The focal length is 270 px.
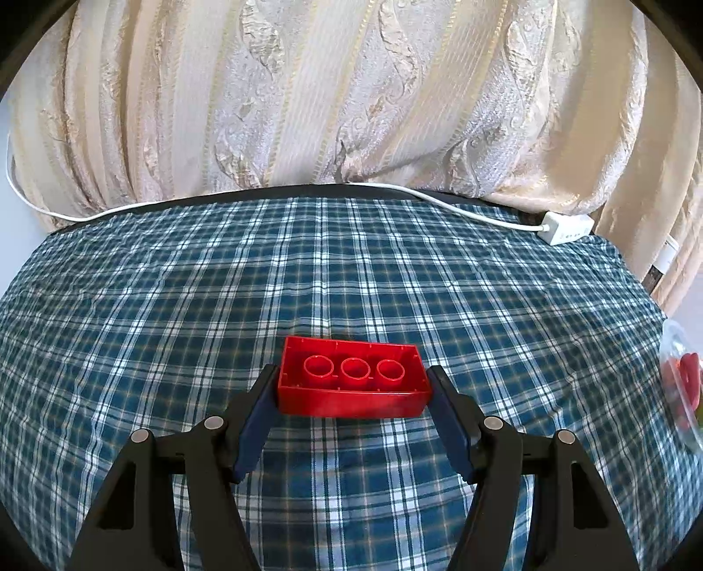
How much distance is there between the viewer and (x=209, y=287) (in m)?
0.21

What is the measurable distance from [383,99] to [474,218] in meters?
0.20

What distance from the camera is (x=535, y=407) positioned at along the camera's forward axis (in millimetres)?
144

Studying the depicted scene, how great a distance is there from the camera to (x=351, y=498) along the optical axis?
10.6cm

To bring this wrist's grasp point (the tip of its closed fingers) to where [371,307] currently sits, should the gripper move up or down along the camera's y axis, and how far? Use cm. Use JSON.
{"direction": "up", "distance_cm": 2.8}

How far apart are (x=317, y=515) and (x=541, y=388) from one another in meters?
0.17

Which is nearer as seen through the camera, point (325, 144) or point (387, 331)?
point (387, 331)

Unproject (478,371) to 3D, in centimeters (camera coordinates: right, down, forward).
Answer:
(8.5, 5.0, 16.6)

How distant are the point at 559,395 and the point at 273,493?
200 millimetres

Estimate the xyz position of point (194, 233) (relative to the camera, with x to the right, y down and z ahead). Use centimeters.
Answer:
(-18.2, -7.5, 26.8)

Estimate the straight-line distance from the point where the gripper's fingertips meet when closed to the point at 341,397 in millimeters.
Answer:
29

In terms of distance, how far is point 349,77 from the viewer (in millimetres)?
254

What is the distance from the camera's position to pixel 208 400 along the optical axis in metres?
0.14

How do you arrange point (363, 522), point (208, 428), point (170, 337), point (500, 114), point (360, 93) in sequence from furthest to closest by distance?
1. point (360, 93)
2. point (500, 114)
3. point (170, 337)
4. point (363, 522)
5. point (208, 428)

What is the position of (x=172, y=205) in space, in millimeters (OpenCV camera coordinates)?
(-270, -139, 325)

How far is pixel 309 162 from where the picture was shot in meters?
0.34

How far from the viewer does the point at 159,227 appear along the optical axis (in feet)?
0.92

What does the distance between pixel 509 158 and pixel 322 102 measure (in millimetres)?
256

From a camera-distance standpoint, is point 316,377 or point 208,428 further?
point 316,377

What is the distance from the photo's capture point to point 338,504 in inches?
4.07

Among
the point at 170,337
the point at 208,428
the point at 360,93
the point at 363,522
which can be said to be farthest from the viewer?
the point at 360,93

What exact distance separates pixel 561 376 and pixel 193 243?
0.37m

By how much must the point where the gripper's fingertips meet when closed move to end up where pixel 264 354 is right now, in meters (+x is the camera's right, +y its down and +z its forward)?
(-0.057, 0.001, 0.035)

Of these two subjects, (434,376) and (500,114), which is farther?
(500,114)

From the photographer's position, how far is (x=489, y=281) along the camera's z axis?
0.789 feet

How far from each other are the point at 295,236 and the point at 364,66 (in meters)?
0.24

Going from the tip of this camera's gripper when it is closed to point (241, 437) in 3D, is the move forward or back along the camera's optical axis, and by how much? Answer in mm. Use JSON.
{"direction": "back", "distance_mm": 63}
